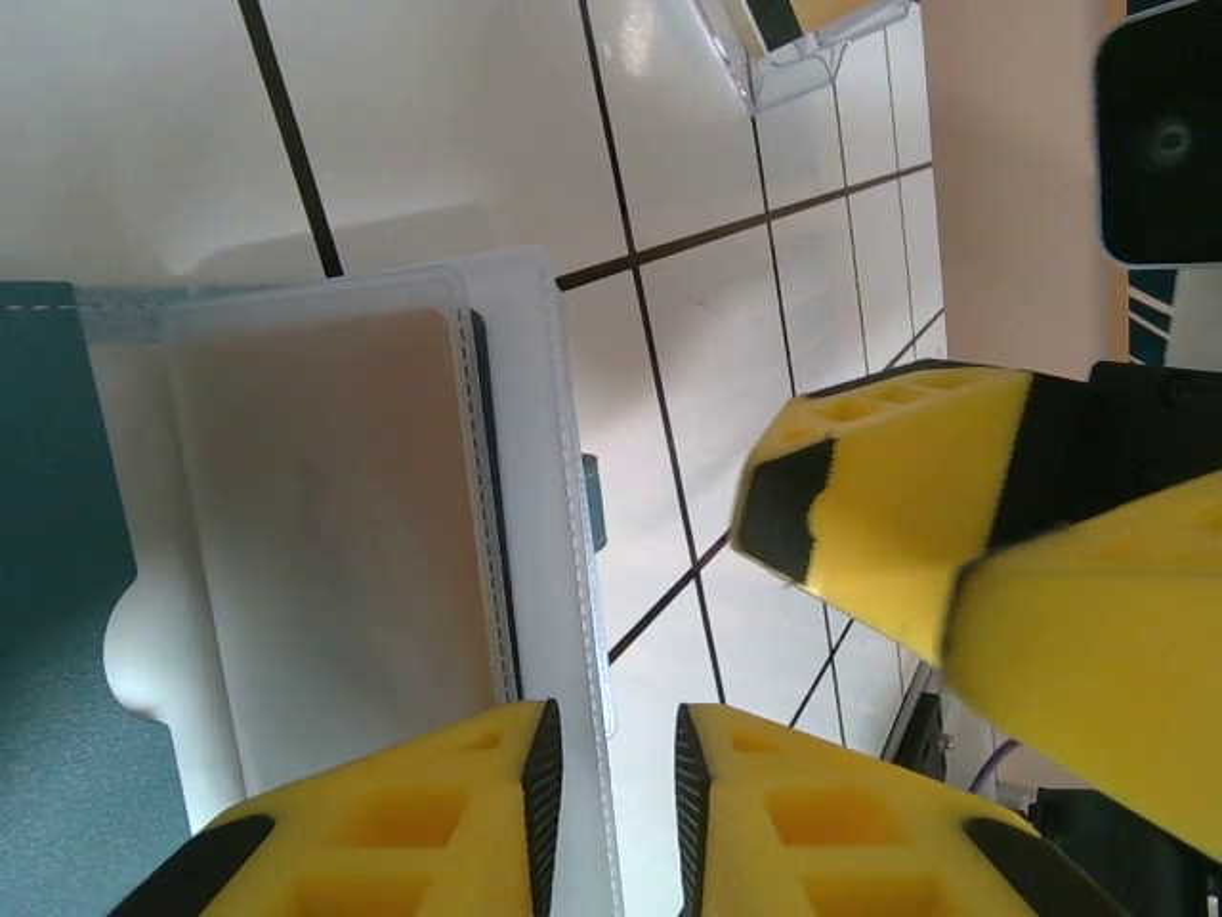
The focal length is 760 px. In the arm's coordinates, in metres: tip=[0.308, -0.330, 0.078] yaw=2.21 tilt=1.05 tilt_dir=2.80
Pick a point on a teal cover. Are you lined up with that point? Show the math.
Teal cover: at (48, 574)
Spot straight below the gripper: (598, 733)
Gap right in the image ≈ -0.040 m
Gap up in the image ≈ 0.020 m
Image right, in the arm's axes = (cos(yaw), sin(yaw)) = (cos(2.21), sin(2.21)) = (-0.597, 0.803)
Image up, in the arm's axes = (-sin(yaw), cos(yaw)) = (-0.803, -0.597)
Move = gap right × image right + gap up × image up = -0.040 × (-0.597, 0.803) + 0.020 × (-0.803, -0.597) = (0.008, -0.044) m
Target = tip + move = (0.308, -0.330) + (0.008, -0.044) = (0.316, -0.374) m
Distance to move = √(0.008² + (-0.044)²) = 0.045 m
Lined up (within 0.02 m)? 0.045 ≥ 0.02, so no
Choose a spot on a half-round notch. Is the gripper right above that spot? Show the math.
Half-round notch: at (130, 660)
Spot straight below the gripper: (598, 733)
Gap right in the image ≈ -0.030 m
Gap up in the image ≈ 0.007 m
Image right, in the arm's axes = (cos(yaw), sin(yaw)) = (cos(2.21), sin(2.21)) = (-0.597, 0.803)
Image up, in the arm's axes = (-sin(yaw), cos(yaw)) = (-0.803, -0.597)
Move = gap right × image right + gap up × image up = -0.030 × (-0.597, 0.803) + 0.007 × (-0.803, -0.597) = (0.012, -0.028) m
Target = tip + move = (0.308, -0.330) + (0.012, -0.028) = (0.320, -0.358) m
Distance to move = √(0.012² + (-0.028)²) = 0.030 m
Lined up (within 0.02 m)? 0.030 ≥ 0.02, so no
